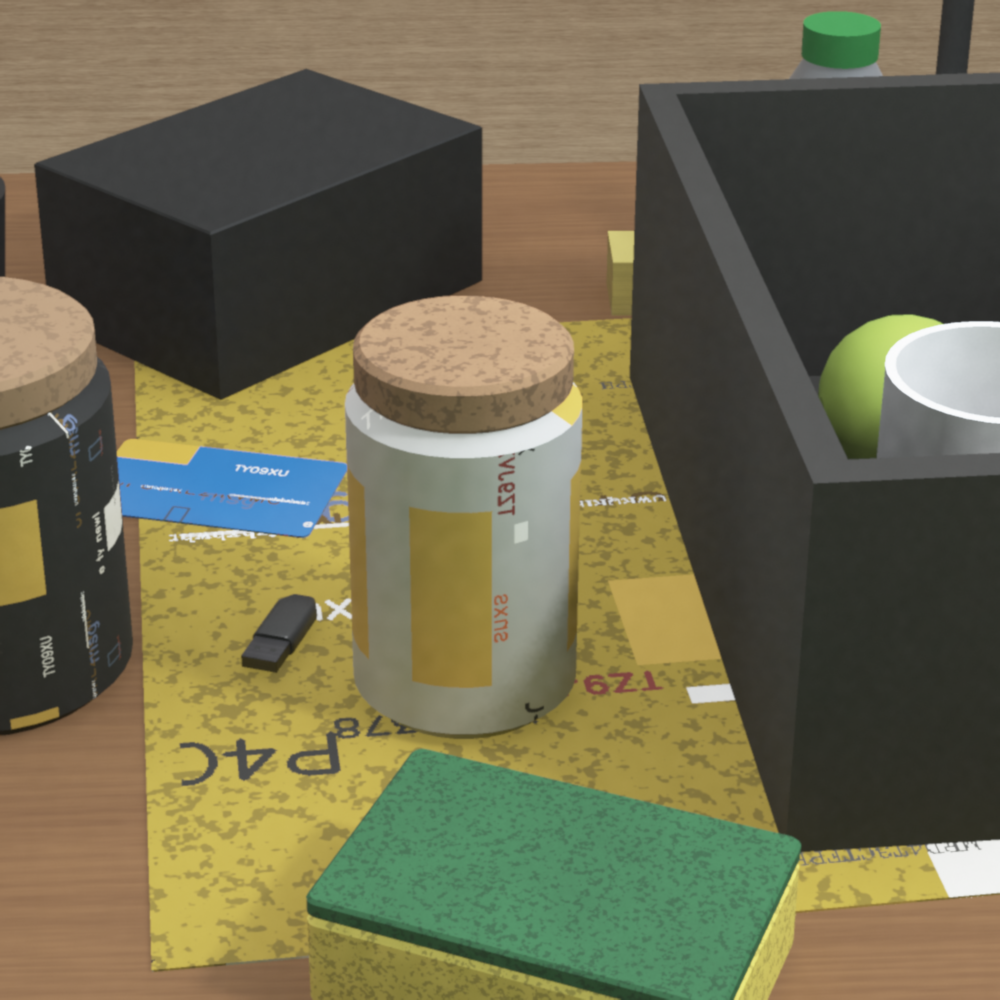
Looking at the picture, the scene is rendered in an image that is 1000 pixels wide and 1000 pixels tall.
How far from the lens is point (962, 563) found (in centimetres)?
64.1

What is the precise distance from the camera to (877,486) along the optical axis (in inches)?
24.66

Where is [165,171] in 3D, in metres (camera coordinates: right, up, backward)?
(-0.130, 0.128, -0.941)

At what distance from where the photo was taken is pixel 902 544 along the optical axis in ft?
2.087

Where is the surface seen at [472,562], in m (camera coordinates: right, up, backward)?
(-0.008, -0.018, -0.693)

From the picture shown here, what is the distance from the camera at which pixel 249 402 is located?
0.923 m

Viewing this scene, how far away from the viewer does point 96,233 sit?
3.076ft

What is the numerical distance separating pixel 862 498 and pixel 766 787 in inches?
4.57

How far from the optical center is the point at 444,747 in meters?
0.727

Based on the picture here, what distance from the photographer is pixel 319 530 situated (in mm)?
839

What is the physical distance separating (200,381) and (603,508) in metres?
0.176

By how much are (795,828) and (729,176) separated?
0.300 m

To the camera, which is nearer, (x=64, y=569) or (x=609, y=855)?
(x=609, y=855)

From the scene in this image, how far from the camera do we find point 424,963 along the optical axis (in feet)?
1.984

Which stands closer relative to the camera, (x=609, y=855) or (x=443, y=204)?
(x=609, y=855)

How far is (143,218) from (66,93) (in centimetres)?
262.1

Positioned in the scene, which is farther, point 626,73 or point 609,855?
point 626,73
